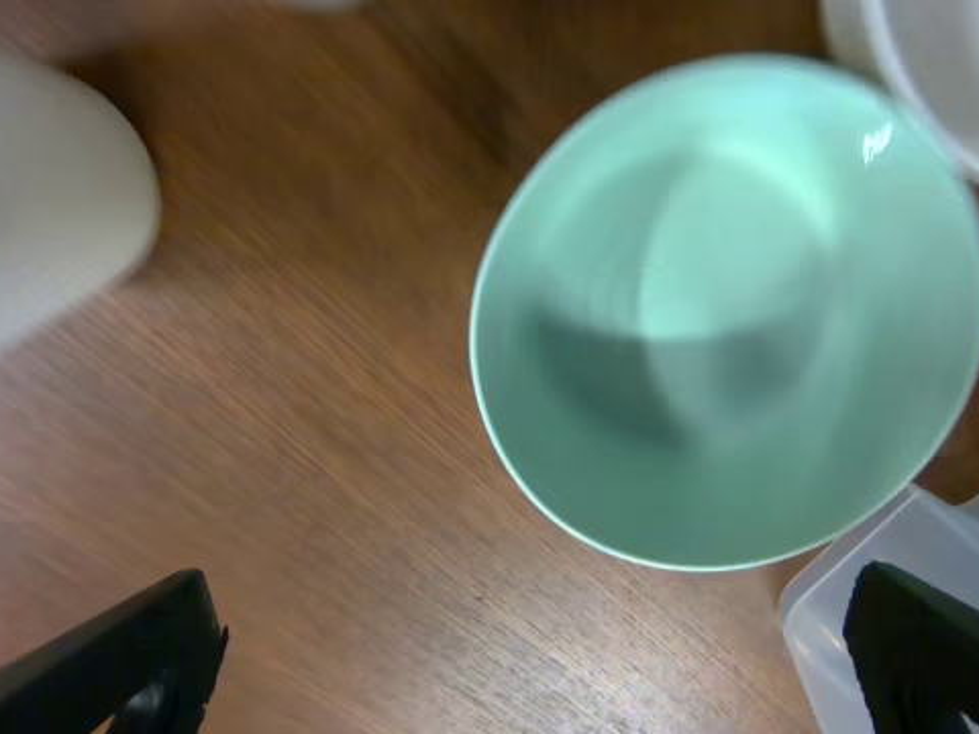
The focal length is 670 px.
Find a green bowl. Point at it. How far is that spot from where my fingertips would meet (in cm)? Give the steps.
Where the fingertips would meet: pixel (534, 602), depth ≈ 9.5 cm
Green bowl: pixel (731, 315), depth ≈ 19.8 cm
Forward = object depth - fingertip depth = 19.8 - 9.5 = 10.3 cm
Right of the fingertips ≈ 5.8 cm
Down from the fingertips ≈ -5.0 cm
Straight-line distance = sqrt(forward^2 + right^2 + down^2) = sqrt(10.3^2 + 5.8^2 + (-5.0)^2) = 12.8 cm
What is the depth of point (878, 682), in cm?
8.9
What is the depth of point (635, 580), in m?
0.226
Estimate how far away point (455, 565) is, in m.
0.221
